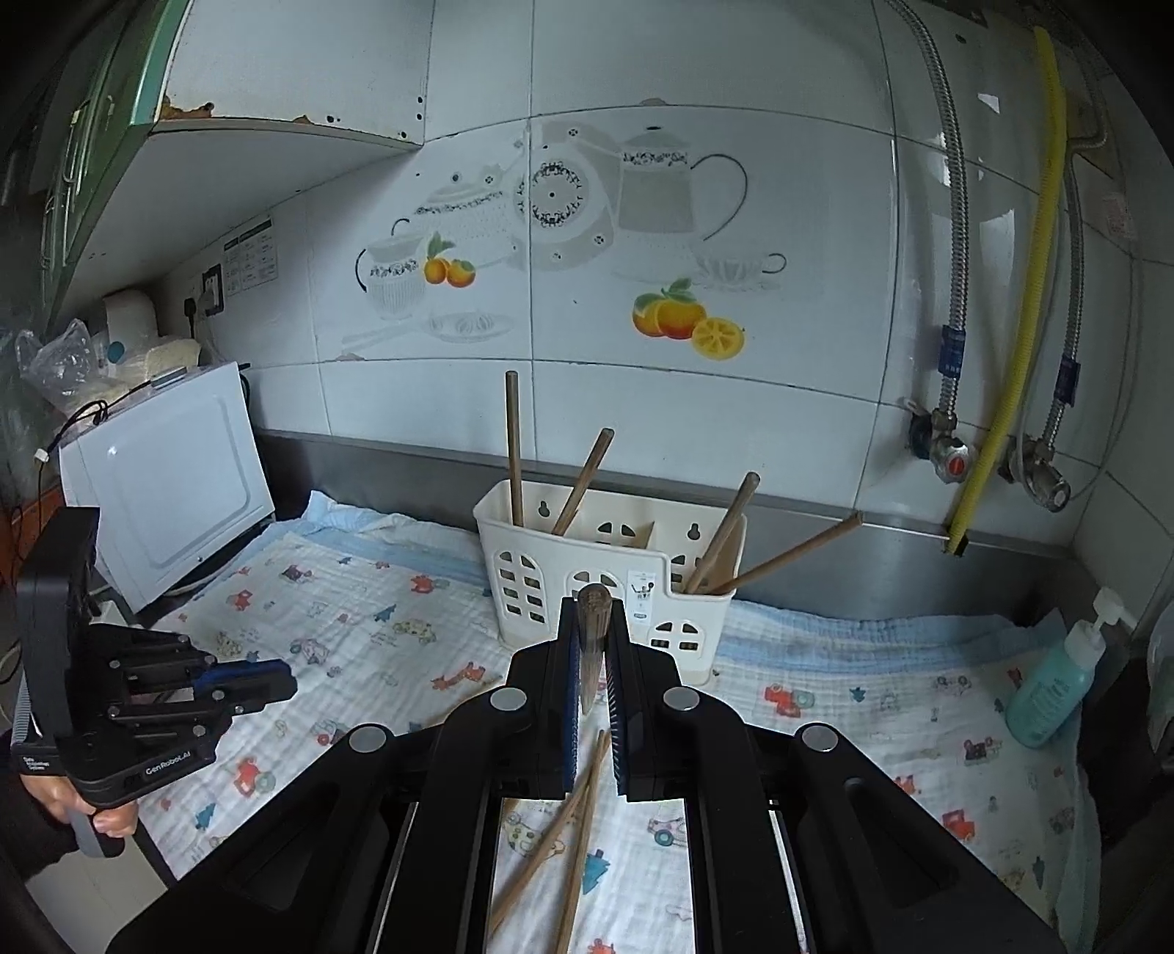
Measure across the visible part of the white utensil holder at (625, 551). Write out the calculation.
True size ≈ 18.5 cm
Opposite edges: (486, 564), (730, 599)
Apparent size = √((730 - 486)² + (599 - 564)²) = 246 px
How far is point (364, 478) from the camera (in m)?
0.554
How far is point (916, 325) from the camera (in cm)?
29.2
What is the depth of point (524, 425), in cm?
46.5
